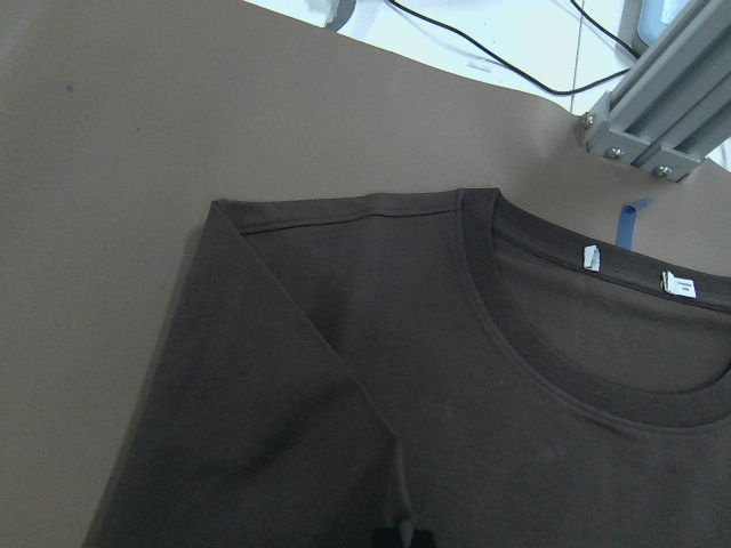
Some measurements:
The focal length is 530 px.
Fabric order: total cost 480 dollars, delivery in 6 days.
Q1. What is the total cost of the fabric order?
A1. The total cost is 480 dollars.

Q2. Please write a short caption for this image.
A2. A dark crew-neck T-shirt laid out on a plain work surface.

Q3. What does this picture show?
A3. A dark T-shirt lies on a brownish surface, with a metal frame post at the upper right and black cables on a white area behind.

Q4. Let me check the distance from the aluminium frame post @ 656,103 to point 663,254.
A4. 8.6 cm

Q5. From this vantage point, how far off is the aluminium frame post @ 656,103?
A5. 28.9 cm

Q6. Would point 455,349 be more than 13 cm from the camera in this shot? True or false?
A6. true

